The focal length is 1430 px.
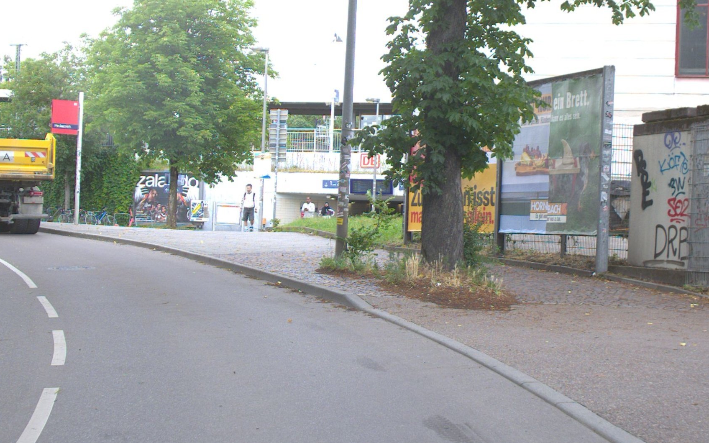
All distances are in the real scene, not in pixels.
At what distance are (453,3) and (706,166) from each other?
4277 mm

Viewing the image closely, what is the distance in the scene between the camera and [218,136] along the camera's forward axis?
5424cm

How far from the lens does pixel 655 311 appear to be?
699 inches

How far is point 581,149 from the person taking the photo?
23495 mm

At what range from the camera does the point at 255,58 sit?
5691 centimetres

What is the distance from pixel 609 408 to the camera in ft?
32.9

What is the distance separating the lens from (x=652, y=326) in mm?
16029

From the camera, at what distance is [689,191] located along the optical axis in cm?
2187

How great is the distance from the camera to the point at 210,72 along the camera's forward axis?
175 ft

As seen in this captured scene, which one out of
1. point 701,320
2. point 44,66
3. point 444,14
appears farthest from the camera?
point 44,66

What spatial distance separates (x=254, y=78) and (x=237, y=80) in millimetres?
3487

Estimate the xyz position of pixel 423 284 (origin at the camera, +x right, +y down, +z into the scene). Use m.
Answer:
(0.91, 0.83, 19.05)

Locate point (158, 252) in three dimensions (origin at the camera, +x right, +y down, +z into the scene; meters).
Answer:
(-4.25, 0.66, 31.05)

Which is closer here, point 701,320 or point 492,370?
point 492,370

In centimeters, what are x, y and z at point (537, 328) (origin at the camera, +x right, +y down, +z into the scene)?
(197, 114, 1547)

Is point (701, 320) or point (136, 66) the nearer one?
point (701, 320)

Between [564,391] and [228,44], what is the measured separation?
46.1 m

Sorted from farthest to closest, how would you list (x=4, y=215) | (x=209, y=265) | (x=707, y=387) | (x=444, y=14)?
(x=4, y=215), (x=209, y=265), (x=444, y=14), (x=707, y=387)

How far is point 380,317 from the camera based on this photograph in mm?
16926

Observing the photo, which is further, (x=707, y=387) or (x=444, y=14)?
(x=444, y=14)

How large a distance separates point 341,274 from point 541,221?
425 centimetres

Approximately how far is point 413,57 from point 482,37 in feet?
3.97

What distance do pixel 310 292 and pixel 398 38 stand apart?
3829 mm
